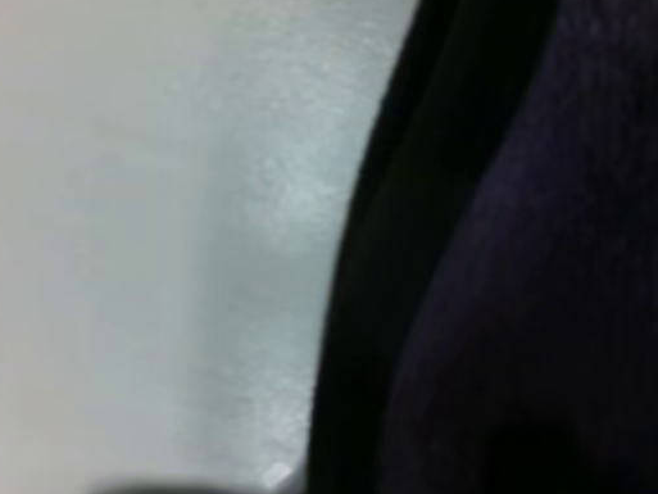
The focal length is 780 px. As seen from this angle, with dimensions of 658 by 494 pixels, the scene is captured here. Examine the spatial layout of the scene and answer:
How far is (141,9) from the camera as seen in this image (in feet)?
0.380

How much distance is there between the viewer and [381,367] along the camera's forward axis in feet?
0.401

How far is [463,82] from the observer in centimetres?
10.8

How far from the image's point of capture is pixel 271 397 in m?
0.134

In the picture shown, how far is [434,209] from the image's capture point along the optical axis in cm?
11.4

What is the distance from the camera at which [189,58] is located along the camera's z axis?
0.384 feet

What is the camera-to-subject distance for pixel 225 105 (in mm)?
119

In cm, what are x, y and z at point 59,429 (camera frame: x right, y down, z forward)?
(-5.0, 3.4, 14.2)

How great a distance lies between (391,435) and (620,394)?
35mm

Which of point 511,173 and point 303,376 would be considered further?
point 303,376

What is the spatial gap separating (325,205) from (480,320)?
0.030 m

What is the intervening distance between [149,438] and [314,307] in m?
0.040

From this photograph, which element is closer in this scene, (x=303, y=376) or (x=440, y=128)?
(x=440, y=128)

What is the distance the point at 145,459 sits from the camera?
0.140m

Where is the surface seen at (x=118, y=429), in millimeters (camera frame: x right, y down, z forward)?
(-38, 33, 140)

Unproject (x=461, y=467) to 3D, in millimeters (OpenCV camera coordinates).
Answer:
(21, 35, 126)

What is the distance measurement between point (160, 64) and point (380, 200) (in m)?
0.039

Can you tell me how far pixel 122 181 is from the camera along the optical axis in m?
0.123

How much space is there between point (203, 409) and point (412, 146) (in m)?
0.060

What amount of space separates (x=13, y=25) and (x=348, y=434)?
8.1 cm
